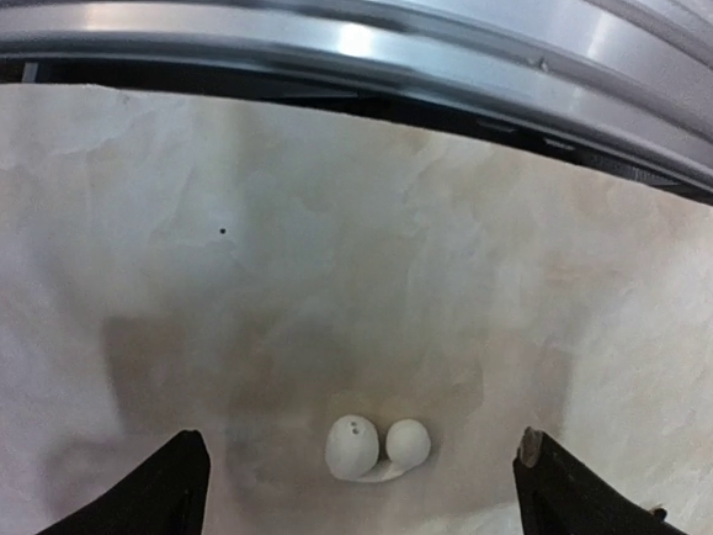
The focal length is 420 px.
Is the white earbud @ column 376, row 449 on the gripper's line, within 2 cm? Yes
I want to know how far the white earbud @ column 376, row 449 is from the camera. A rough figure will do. About 10 cm.
